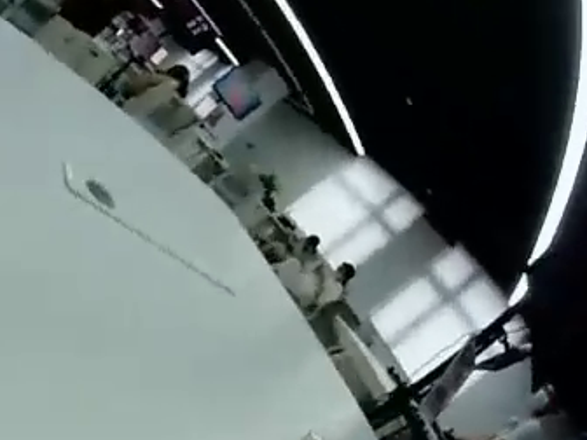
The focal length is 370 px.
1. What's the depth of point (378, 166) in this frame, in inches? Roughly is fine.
About 233 in
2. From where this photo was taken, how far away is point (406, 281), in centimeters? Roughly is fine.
About 491 cm
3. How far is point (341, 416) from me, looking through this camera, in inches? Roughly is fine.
About 23 in
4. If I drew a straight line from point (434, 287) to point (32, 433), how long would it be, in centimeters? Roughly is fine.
About 517 cm
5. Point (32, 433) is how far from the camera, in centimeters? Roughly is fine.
About 10 cm
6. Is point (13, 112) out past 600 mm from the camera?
No
